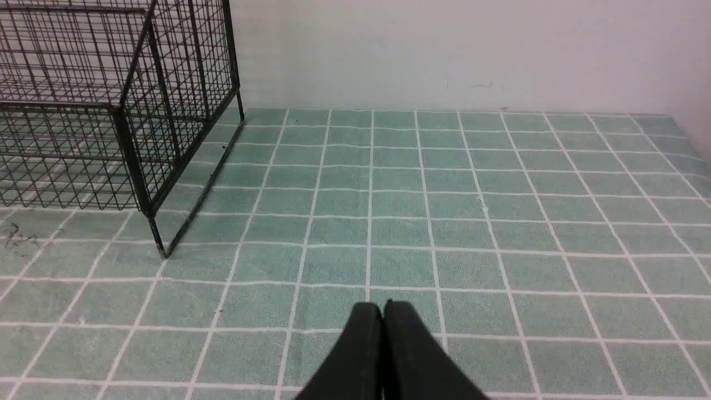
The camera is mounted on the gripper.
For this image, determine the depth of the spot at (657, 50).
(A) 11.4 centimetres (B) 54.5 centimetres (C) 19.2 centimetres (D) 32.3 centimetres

B

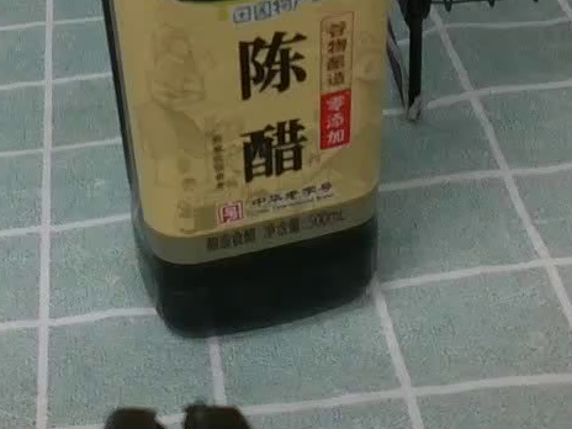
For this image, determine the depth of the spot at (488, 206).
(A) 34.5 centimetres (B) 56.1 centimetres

A

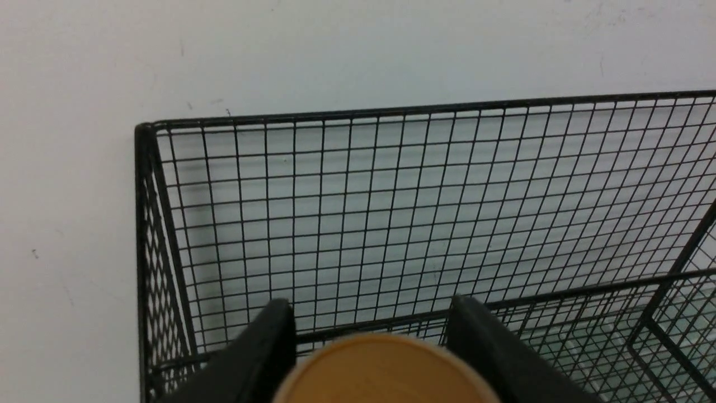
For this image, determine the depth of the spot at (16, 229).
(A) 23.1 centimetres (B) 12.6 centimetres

A

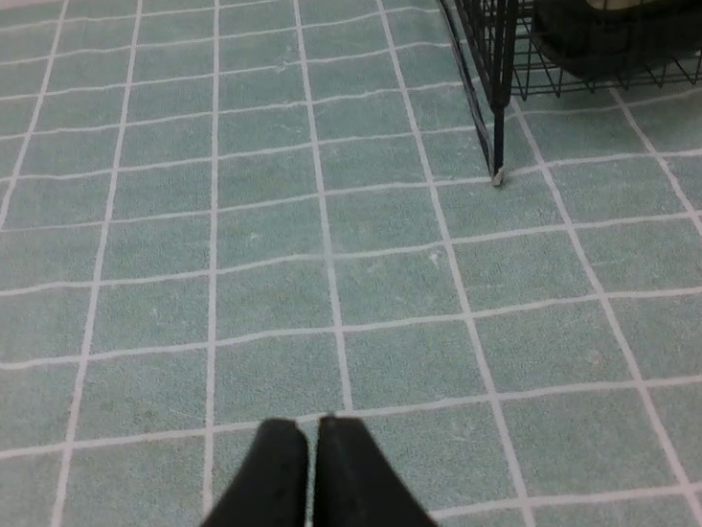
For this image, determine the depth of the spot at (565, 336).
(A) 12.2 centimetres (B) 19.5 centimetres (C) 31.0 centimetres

C

